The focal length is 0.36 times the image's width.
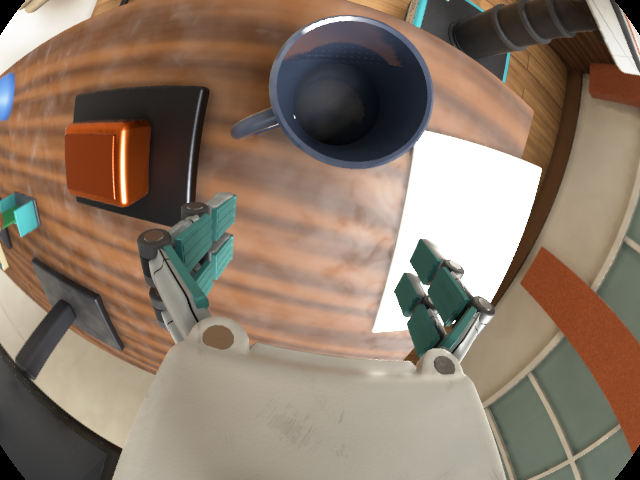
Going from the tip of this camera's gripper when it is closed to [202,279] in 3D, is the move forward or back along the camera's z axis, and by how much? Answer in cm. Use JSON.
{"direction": "back", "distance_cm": 4.4}

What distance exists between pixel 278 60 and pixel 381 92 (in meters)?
0.11

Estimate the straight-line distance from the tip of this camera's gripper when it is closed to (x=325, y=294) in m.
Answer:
0.15

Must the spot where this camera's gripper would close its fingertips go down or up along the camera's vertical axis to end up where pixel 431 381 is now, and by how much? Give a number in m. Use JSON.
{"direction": "down", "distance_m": 0.031}

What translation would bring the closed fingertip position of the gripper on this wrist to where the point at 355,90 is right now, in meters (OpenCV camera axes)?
(0.029, -0.138, 0.023)

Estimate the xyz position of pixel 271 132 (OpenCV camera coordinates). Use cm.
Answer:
(-4.5, -9.9, 19.3)

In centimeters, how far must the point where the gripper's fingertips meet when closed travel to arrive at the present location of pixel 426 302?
7.4

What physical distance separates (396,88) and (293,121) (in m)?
0.08

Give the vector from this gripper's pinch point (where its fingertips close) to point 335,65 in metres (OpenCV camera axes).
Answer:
(0.011, -0.158, 0.011)

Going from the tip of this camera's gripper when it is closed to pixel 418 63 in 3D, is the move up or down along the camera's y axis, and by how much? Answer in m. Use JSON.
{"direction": "up", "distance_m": 0.103}

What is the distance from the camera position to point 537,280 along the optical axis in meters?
0.88

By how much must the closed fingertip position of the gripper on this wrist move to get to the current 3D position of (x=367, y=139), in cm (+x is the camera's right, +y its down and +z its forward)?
(3.8, -9.0, 2.8)

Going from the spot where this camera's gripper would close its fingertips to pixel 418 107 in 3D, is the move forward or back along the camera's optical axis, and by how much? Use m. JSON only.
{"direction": "back", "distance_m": 0.037}

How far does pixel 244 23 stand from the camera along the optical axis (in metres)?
0.14

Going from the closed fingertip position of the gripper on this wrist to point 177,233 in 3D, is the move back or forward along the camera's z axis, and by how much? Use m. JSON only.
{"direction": "back", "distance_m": 0.064}

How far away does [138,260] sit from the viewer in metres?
0.25

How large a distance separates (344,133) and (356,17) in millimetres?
115

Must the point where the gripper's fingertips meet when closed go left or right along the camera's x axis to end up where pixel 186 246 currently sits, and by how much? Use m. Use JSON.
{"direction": "left", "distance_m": 0.056}

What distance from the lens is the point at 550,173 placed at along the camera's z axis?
2.920 ft

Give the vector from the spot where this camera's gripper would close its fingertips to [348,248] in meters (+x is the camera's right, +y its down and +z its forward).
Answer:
(0.029, 0.004, 0.105)
